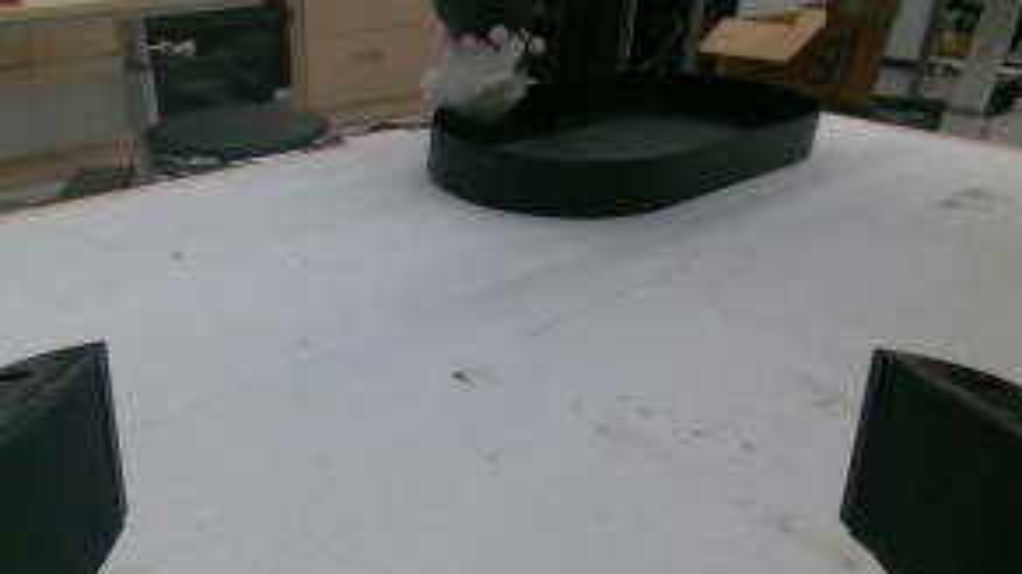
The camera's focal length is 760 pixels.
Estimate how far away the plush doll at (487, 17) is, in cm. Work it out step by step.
Real size ≈ 4.9 cm
Opposite edges: (438, 15), (529, 19)
Size in pixels = √((529 − 438)² + (19 − 15)²) = 91 px
Distance from the camera = focal length × real size / size in pixels = 760 × 4.9 / 91 = 40.9 cm
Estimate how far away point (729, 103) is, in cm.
57.1
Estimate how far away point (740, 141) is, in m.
0.418
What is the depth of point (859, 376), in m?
0.255
